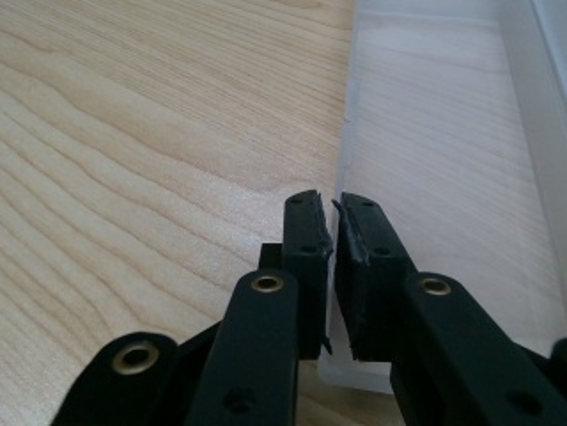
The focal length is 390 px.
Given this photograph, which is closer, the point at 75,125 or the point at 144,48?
the point at 75,125

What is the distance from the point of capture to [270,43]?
17.4 centimetres

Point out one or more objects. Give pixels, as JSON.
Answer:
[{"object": "clear box", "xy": [456, 178]}]

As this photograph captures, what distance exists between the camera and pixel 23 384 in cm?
10.3

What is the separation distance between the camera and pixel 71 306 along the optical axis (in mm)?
114

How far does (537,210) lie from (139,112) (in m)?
0.14

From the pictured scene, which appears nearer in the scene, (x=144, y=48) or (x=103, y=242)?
(x=103, y=242)

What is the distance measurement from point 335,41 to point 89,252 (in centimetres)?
13.3

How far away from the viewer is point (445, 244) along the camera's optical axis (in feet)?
0.35

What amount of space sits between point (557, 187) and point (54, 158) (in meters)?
0.17

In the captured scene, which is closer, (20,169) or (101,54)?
(20,169)

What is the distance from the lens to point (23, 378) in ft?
0.34

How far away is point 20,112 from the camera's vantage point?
0.515 feet

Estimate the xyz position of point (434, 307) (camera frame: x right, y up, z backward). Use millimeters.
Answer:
(25, -16, -64)

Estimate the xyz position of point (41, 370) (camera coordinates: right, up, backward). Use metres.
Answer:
(-0.065, -0.042, -0.105)

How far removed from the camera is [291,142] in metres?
0.14

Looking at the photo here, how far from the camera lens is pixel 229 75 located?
0.16 metres

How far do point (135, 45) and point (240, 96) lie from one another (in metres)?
0.06
